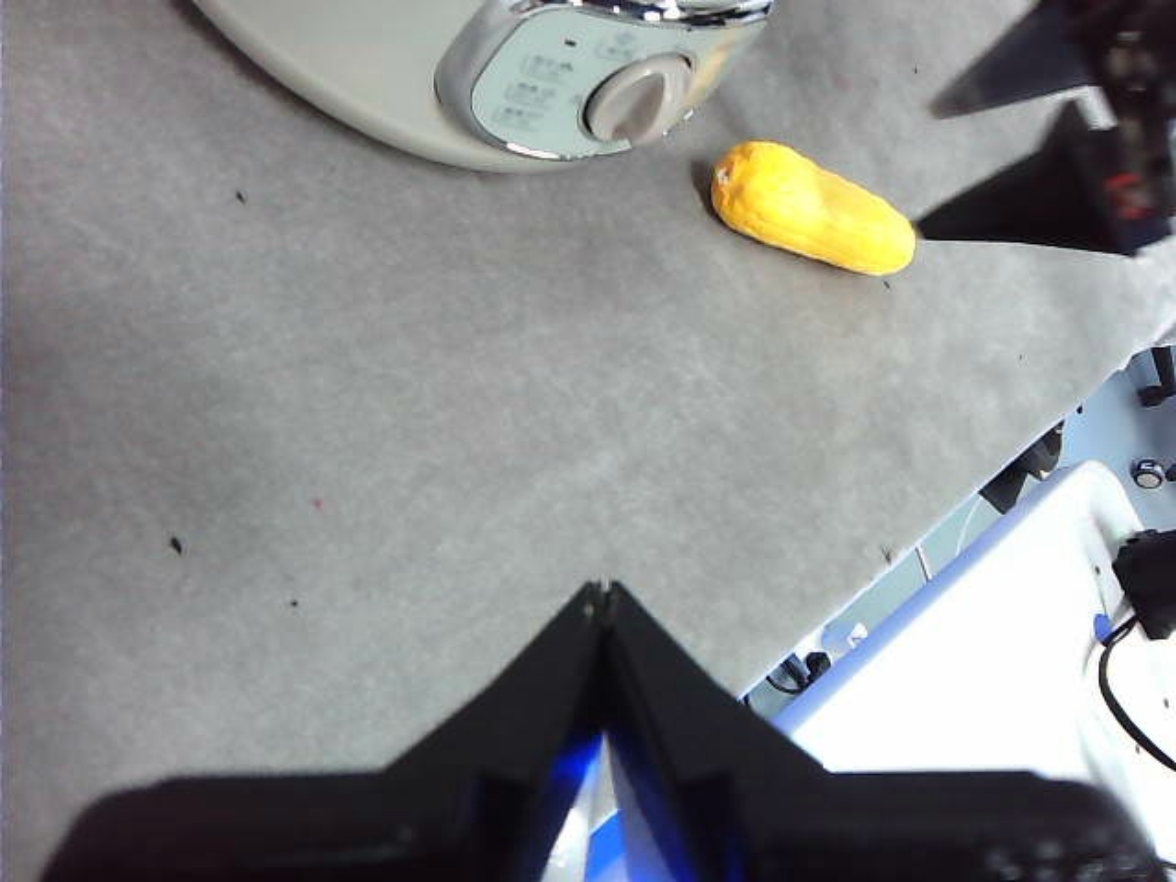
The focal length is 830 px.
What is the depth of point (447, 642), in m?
0.291
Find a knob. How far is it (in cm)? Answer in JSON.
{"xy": [638, 101], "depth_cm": 27.7}
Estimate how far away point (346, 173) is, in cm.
31.9
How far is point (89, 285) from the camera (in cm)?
26.2
